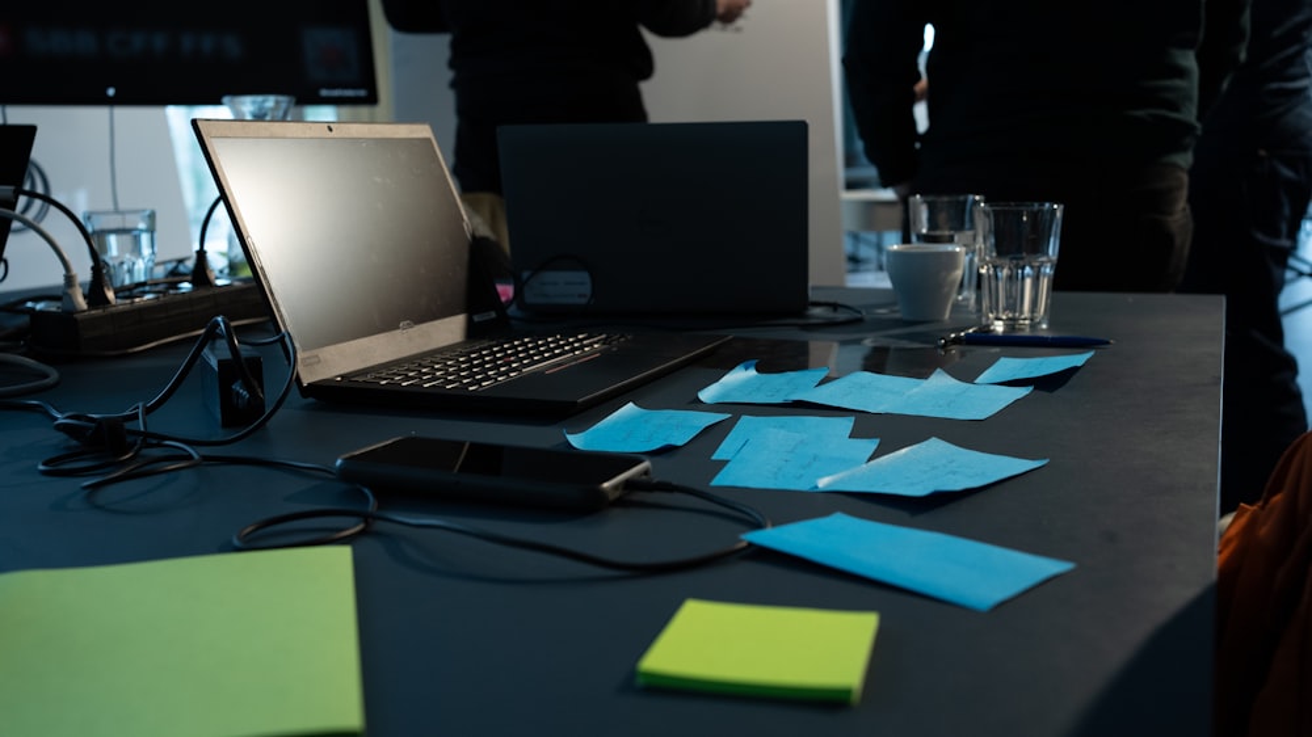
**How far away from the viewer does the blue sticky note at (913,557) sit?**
76.5 centimeters.

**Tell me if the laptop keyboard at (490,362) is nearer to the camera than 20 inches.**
No.

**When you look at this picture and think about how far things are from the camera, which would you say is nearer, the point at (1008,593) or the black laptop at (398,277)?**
The point at (1008,593).

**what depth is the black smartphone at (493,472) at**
85.7 centimeters.

